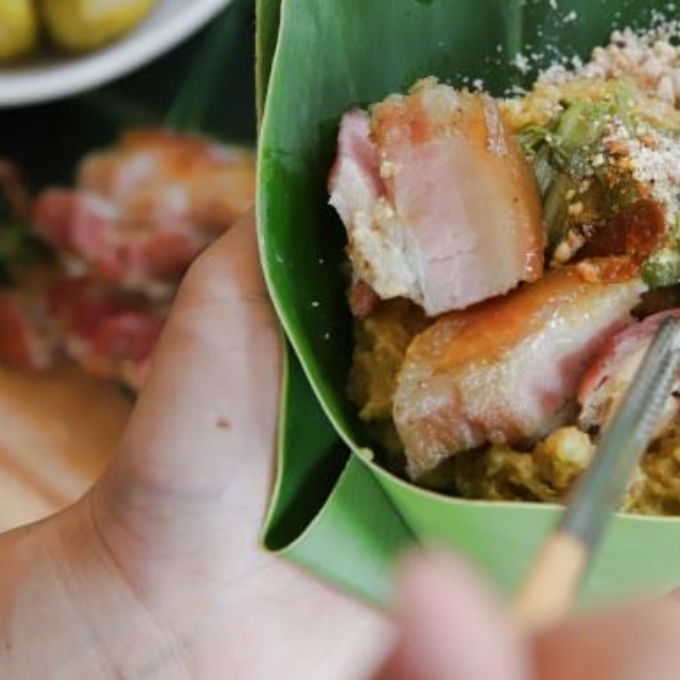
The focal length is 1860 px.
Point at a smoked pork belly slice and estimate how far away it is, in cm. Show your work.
Pixel: (508, 362)
Edge pixels: (399, 437), (635, 272)
Span in pixels = √((635 − 399)² + (437 − 272)²) = 288 px
True span ≈ 4.6 cm
Distance from the camera = focal length × true span / span in pixels = 1860 × 4.6 / 288 = 29.7 cm
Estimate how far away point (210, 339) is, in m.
0.337
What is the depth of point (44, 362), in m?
0.456
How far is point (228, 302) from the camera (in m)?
0.337
